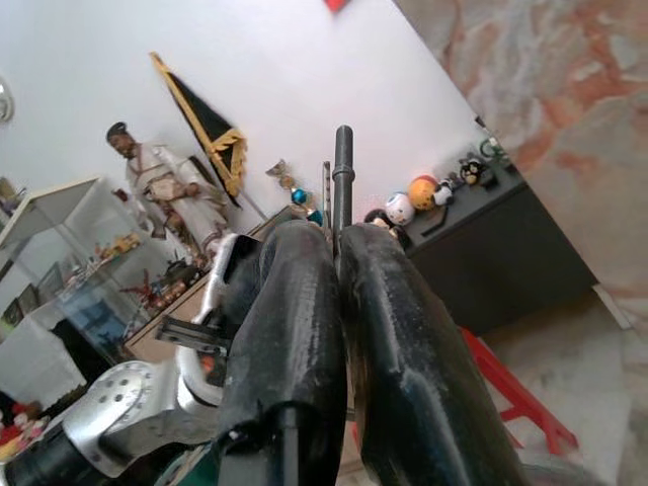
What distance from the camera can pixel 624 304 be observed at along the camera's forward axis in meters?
0.45

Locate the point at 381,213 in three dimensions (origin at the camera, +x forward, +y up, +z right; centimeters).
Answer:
(136.6, 8.9, 18.0)

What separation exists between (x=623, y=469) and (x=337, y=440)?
3.550ft

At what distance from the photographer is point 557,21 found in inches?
15.24

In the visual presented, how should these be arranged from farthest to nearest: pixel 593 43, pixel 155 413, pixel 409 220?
pixel 409 220
pixel 593 43
pixel 155 413

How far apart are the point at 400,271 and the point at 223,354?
204 millimetres

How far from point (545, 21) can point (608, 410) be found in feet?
3.05

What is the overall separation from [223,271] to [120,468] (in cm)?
16.3

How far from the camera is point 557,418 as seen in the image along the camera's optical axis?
101.3cm

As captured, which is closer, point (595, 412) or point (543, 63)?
point (543, 63)

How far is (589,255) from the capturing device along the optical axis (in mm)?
441

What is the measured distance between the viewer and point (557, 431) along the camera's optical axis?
915mm

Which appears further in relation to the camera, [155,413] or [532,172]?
[532,172]

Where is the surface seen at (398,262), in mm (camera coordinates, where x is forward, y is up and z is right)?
(75, -4, 13)

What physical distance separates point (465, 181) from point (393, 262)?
4.120ft

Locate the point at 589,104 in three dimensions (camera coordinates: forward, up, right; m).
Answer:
(0.398, 0.133, 0.257)

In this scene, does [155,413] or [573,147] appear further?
[573,147]

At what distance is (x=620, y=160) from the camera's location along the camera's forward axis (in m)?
0.40

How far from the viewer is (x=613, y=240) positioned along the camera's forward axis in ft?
1.41

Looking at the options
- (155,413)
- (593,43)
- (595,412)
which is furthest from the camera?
(595,412)

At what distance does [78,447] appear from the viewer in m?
0.27

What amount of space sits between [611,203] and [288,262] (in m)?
0.46

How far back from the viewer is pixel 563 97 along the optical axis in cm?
40.4
